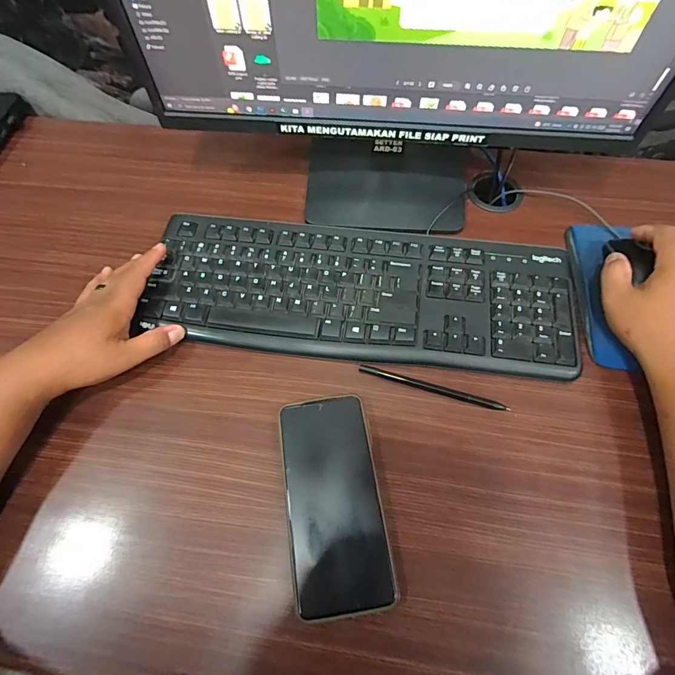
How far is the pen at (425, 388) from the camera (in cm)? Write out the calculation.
Opposite edges: (359, 367), (509, 410)
True span across the line of sight ≈ 14.6 cm
Apparent span = √((509 - 359)² + (410 - 367)²) = 156 px
Focal length ≈ 390 px
Distance from the camera = focal length × true span / apparent span = 390 × 14.6 / 156 = 36.5 cm
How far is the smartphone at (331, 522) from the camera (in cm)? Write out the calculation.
Opposite edges: (313, 399), (349, 617)
True span across the line of sight ≈ 18.3 cm
Apparent span = √((349 - 313)² + (617 - 399)²) = 221 px
Distance from the camera = focal length × true span / apparent span = 390 × 18.3 / 221 = 32.3 cm
